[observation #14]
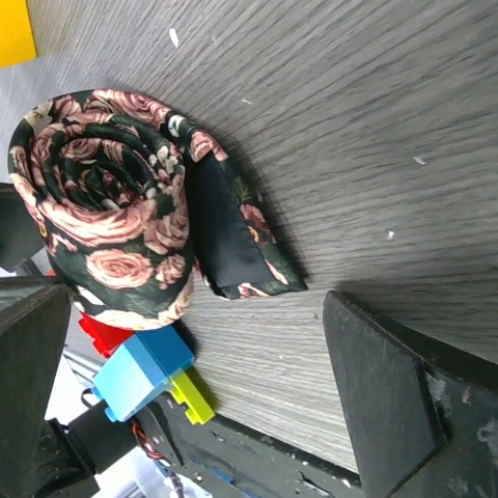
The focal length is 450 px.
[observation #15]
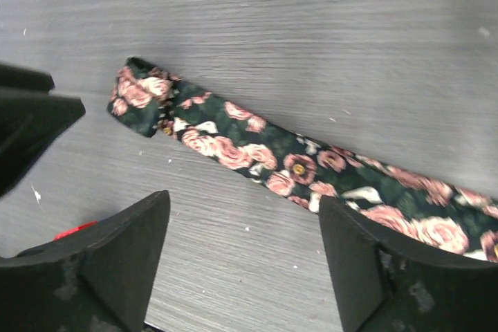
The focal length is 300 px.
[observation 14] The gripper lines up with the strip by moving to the left.
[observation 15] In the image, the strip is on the right.
